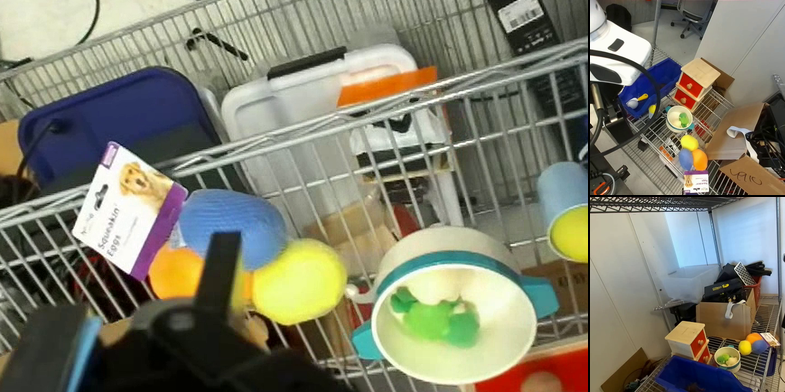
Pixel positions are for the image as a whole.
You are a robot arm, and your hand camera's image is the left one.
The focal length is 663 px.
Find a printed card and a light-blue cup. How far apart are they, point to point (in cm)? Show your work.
Printed card: pixel (132, 210), depth ~ 53.8 cm
Light-blue cup: pixel (570, 200), depth ~ 44.1 cm
Offset across the image ~ 31.7 cm
Depth offset = 53.8 - 44.1 = 9.7 cm
Distance = sqrt(offset across the image**2 + depth offset**2) = sqrt(31.7**2 + 9.7**2) = 33.2 cm
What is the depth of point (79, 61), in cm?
124.2
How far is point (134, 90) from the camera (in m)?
0.928
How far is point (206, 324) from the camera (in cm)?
11.4
